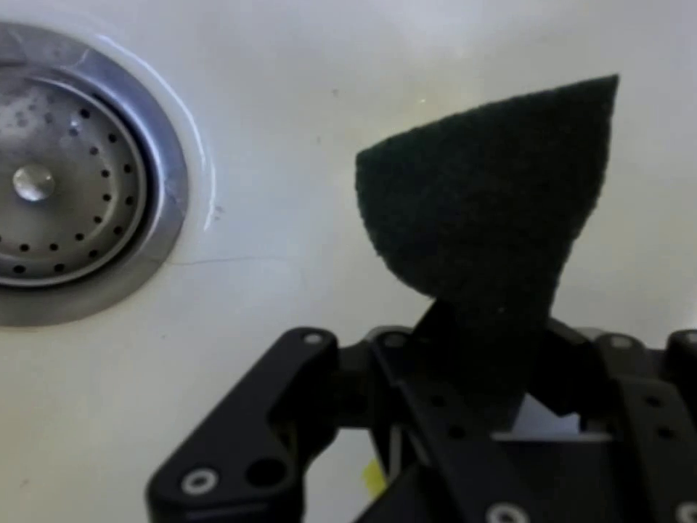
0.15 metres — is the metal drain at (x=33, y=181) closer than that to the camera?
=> no
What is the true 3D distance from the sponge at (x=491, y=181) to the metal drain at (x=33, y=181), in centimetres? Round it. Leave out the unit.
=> 18
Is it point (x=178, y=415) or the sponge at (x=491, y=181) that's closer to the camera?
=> sponge at (x=491, y=181)
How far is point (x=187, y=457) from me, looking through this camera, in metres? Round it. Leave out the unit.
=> 0.09
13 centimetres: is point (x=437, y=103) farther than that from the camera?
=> yes
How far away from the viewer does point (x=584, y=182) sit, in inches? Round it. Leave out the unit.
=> 4
